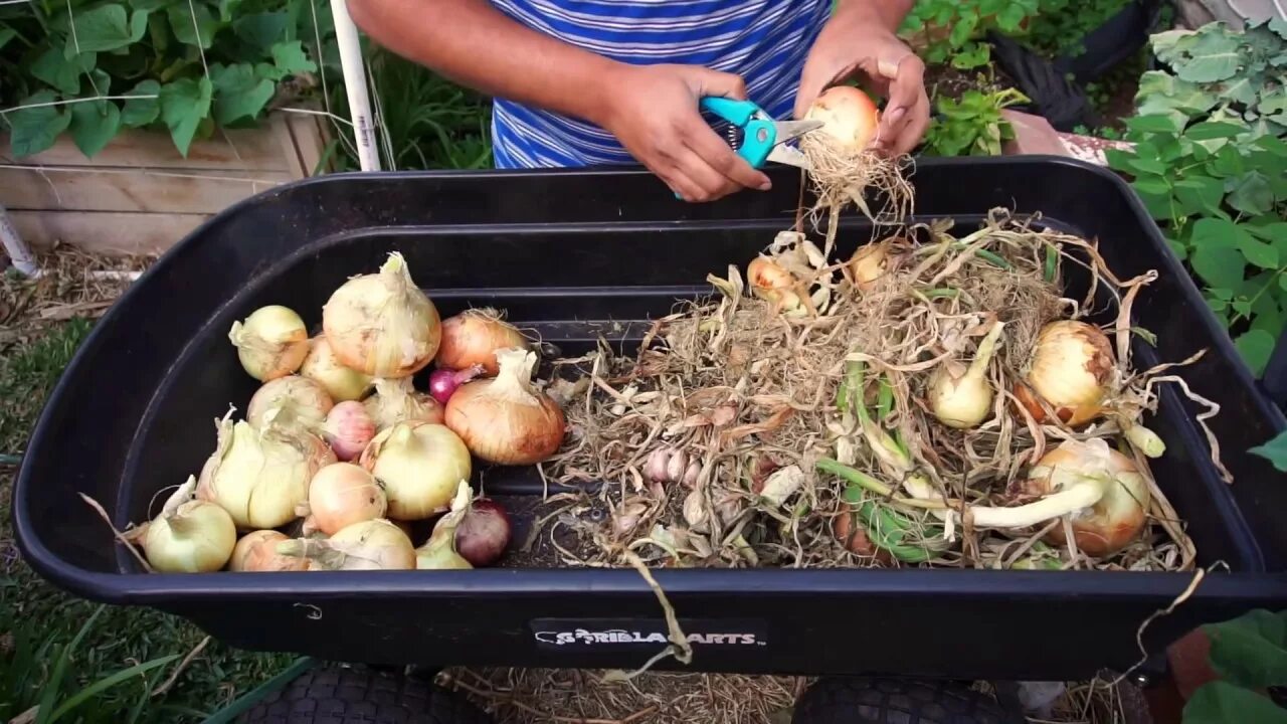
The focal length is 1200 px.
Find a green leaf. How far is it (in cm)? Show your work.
Location: (185, 109)
Opposite edges: (179, 152), (192, 78)
Size in the image = √((192 - 179)² + (152 - 78)²) = 75 px
True size ≈ 9.9 cm
Depth = focal length · true size / size in the image = 1200 · 9.9 / 75 = 158.4 cm
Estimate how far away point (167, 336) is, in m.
1.032
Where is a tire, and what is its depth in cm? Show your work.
Location: (363, 701)
Opposite edges: (239, 716), (490, 716)
Size in the image = 490 - 239 = 251 px
True size ≈ 20.0 cm
Depth = focal length · true size / size in the image = 1200 · 20.0 / 251 = 95.6 cm
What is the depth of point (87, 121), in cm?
163.2
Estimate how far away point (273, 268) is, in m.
1.113
